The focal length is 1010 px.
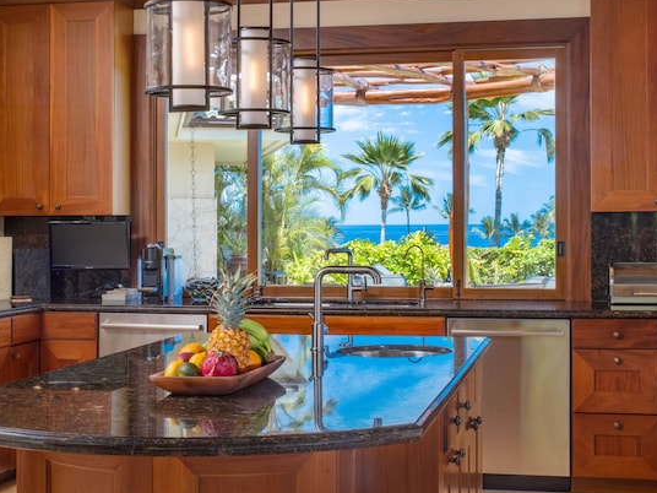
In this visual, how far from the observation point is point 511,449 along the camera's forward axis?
5070 mm

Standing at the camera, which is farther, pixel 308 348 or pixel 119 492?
pixel 308 348

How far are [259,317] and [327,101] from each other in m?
2.00

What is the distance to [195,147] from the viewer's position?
6071mm

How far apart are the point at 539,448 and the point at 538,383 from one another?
324mm

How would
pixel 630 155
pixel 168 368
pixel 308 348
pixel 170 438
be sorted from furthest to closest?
1. pixel 630 155
2. pixel 308 348
3. pixel 168 368
4. pixel 170 438

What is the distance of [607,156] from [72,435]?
147 inches

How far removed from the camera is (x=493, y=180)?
563 cm

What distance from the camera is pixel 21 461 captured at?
8.52 ft

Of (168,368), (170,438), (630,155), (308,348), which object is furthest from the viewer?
(630,155)

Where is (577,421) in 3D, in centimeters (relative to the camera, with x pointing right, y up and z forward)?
(122, -86, 496)

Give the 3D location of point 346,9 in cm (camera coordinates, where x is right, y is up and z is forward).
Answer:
(10, 134, 571)

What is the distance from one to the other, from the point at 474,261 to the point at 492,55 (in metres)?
1.15

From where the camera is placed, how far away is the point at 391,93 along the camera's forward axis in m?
5.73

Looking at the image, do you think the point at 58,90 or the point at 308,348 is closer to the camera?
the point at 308,348

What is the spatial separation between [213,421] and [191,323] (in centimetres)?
307

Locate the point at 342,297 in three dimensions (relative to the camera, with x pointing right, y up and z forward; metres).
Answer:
(0.08, -0.29, 5.81)

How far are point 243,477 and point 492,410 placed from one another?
295 cm

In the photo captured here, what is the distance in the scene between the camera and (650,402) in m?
4.88

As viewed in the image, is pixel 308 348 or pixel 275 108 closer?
pixel 275 108

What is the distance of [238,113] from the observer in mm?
3023

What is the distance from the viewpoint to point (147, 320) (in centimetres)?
544

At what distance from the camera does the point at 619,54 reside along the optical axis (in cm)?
520
